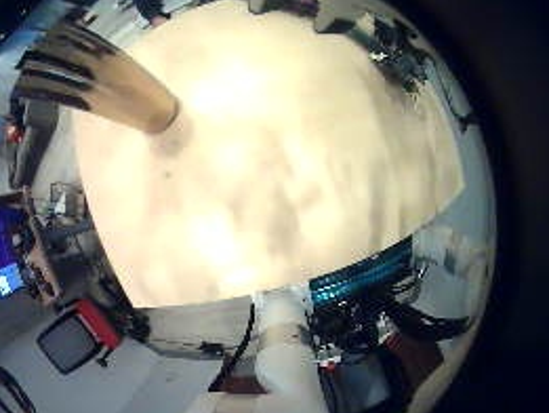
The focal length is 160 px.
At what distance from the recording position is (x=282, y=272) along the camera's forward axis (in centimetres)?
30.4

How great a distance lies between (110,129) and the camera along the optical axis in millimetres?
226

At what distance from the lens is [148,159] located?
25.0 cm

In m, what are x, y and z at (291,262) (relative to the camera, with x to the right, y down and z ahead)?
(0.037, 0.105, 0.303)

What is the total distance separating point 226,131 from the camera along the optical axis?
0.880ft

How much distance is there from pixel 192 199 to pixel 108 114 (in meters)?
0.21

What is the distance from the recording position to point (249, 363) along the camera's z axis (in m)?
1.10

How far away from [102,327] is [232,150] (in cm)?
151.5

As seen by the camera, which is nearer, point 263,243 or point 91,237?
point 263,243

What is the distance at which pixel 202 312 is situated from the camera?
105.7cm

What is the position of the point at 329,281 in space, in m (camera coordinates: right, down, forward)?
(0.147, 0.177, 0.382)

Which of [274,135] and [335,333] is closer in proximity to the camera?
[274,135]

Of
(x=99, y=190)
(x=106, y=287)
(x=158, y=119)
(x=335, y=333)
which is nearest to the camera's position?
(x=158, y=119)

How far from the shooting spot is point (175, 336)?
1045mm

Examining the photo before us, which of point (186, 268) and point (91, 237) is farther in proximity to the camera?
point (91, 237)

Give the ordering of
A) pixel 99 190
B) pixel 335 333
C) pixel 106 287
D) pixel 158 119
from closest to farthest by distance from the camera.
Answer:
pixel 158 119 → pixel 99 190 → pixel 335 333 → pixel 106 287

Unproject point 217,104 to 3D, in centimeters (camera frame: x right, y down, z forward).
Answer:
(-9.0, -19.9, 26.2)

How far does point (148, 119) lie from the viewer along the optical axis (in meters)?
0.19

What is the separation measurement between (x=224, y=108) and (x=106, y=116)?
0.668 ft

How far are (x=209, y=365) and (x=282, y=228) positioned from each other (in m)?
1.81

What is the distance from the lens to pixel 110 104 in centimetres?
10.6

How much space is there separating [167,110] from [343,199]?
356 millimetres

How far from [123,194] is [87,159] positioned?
0.19m
